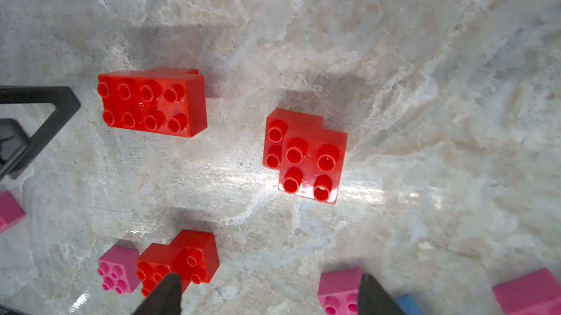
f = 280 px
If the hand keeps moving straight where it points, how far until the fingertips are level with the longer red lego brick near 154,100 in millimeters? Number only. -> 88
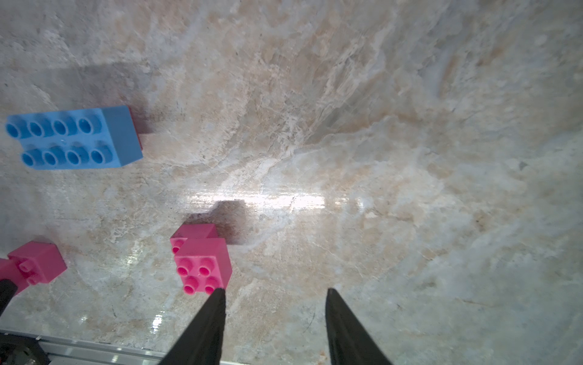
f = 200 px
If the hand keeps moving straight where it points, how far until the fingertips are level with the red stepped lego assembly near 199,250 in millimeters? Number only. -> 47
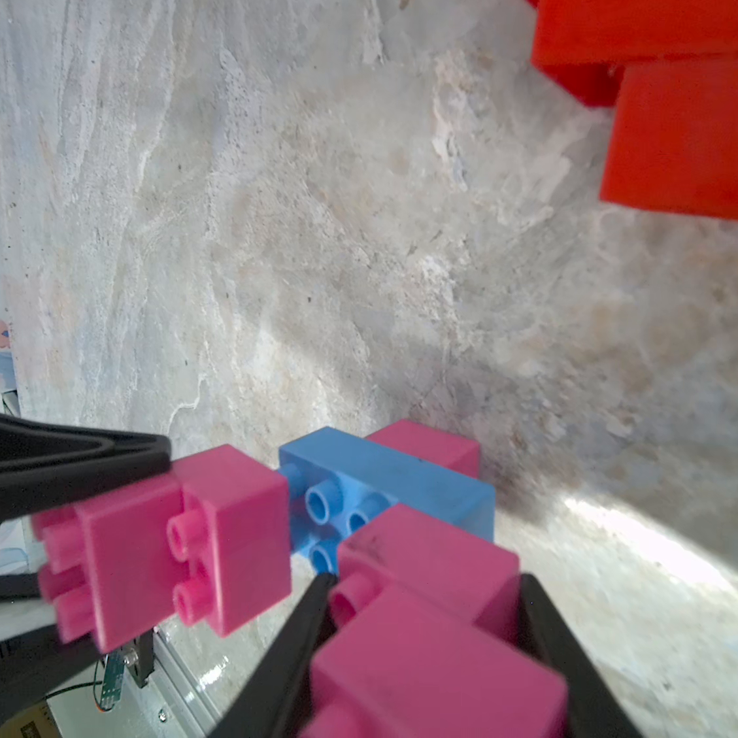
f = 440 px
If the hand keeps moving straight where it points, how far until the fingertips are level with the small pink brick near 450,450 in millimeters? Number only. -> 40
